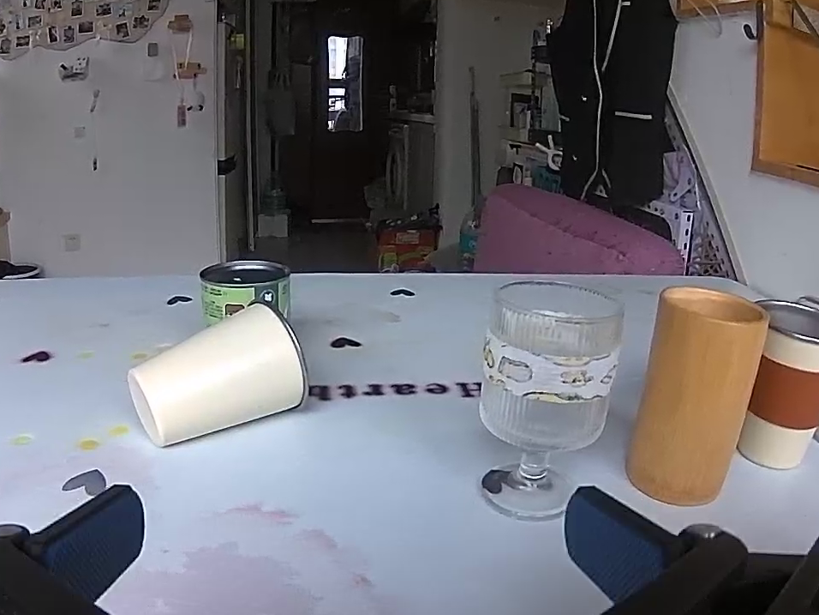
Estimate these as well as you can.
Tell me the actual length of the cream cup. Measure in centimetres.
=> 11.7 cm end to end.
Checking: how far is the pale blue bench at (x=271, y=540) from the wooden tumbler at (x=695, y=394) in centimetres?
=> approx 24.7 cm
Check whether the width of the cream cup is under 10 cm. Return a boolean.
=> true
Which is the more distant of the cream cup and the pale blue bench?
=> The cream cup is the farther one.
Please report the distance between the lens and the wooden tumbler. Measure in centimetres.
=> It's 32.2 cm away.
